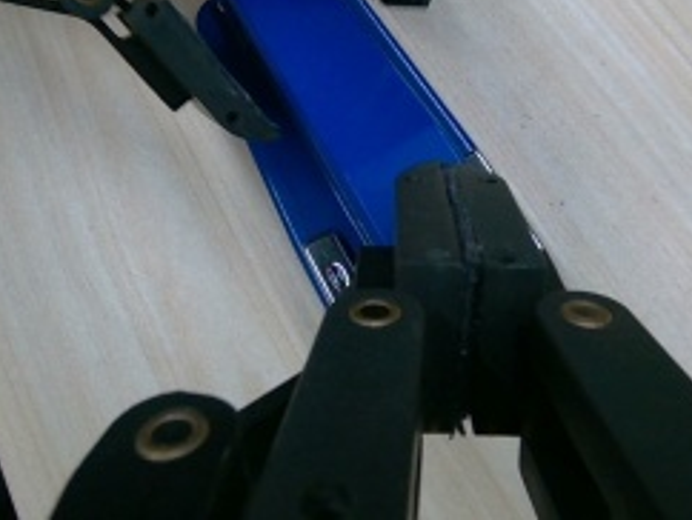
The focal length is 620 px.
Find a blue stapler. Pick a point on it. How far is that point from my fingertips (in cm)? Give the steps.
Where the fingertips would meet: at (440, 213), depth: about 11.2 cm
Blue stapler: at (295, 35), depth: about 17.7 cm
Ahead = object depth - fingertip depth = 17.7 - 11.2 = 6.5 cm
Right of the fingertips: about -3.6 cm
Down from the fingertips: about -4.7 cm
Straight-line distance = sqrt(ahead^2 + right^2 + down^2) = sqrt(6.5^2 + (-3.6)^2 + (-4.7)^2) = 8.8 cm
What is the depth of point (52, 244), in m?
0.178
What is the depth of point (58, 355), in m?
0.168
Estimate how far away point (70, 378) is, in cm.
16.6
